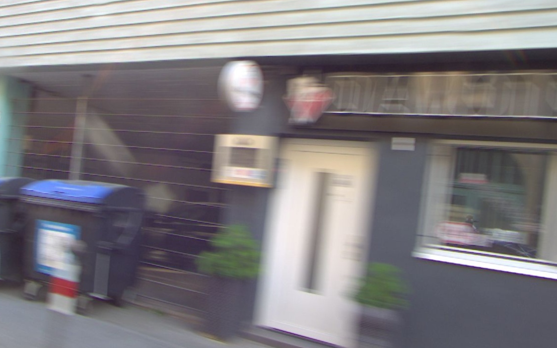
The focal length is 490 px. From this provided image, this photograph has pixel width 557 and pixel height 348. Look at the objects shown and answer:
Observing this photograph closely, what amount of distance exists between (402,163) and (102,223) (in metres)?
3.14

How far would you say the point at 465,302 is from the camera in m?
4.54

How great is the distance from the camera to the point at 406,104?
479cm

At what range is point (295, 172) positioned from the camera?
18.2 ft

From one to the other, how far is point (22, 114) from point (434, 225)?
636 centimetres

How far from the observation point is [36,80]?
6.91m

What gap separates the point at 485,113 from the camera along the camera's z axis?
4565 millimetres

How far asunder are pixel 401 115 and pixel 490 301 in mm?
1766

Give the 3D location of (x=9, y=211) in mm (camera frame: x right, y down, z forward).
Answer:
(-3399, 446, 5801)

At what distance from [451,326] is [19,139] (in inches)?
263

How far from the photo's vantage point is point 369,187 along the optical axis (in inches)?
198

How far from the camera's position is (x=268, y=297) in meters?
5.46

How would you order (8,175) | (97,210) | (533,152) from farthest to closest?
1. (8,175)
2. (97,210)
3. (533,152)

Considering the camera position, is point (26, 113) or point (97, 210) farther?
point (26, 113)

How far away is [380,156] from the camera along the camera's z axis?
4.96m

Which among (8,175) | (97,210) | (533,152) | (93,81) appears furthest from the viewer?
(8,175)

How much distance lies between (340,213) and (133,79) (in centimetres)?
315

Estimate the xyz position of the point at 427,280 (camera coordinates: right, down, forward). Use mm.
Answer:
(1350, 953, 4675)

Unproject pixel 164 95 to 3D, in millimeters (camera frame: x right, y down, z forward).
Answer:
(-1665, -1100, 7047)

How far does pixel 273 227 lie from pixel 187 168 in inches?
535

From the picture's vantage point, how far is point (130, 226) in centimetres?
550

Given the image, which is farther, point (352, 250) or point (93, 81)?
point (93, 81)

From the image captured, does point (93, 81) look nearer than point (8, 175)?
Yes
